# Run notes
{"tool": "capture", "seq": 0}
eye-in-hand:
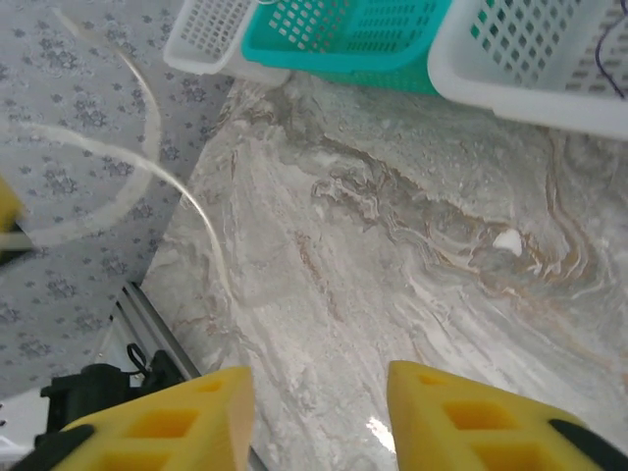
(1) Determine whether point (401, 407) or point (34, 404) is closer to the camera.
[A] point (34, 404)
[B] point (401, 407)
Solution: [B] point (401, 407)
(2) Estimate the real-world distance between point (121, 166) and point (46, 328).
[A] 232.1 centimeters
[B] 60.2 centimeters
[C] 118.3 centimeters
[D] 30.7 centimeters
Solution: [D] 30.7 centimeters
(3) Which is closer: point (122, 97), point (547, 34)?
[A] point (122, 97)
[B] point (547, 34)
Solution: [B] point (547, 34)
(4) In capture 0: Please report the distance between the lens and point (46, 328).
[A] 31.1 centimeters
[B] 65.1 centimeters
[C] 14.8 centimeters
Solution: [B] 65.1 centimeters
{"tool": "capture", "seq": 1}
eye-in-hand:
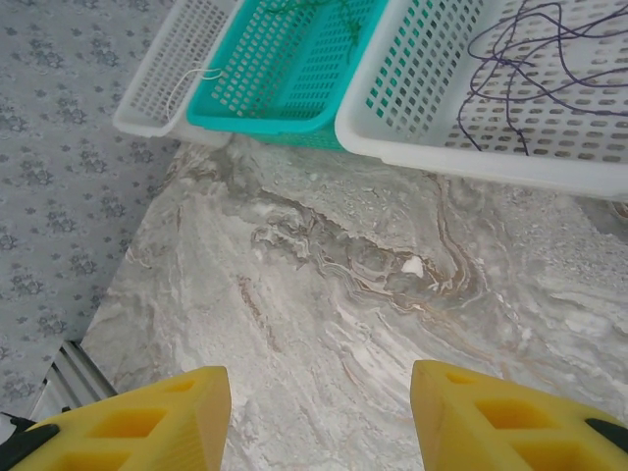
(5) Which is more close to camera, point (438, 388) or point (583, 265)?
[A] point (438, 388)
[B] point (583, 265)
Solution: [A] point (438, 388)
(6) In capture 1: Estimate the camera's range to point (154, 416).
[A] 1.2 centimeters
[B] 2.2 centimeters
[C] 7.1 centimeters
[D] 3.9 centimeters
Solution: [C] 7.1 centimeters
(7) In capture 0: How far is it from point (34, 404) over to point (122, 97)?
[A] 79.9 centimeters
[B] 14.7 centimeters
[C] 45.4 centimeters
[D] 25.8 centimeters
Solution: [C] 45.4 centimeters
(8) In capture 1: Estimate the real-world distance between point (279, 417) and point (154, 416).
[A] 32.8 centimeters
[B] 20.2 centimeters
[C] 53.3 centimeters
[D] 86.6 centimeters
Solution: [A] 32.8 centimeters
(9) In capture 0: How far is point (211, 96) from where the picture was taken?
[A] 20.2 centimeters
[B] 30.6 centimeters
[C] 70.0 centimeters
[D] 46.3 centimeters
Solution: [C] 70.0 centimeters
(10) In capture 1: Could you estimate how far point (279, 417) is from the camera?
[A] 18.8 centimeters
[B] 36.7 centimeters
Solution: [B] 36.7 centimeters
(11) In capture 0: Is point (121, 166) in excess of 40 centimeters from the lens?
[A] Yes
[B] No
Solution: [A] Yes
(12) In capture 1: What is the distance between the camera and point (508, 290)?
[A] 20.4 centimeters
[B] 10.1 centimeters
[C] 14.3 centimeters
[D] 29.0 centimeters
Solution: [D] 29.0 centimeters
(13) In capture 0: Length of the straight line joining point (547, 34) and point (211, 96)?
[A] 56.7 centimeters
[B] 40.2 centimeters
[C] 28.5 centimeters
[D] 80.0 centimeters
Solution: [A] 56.7 centimeters
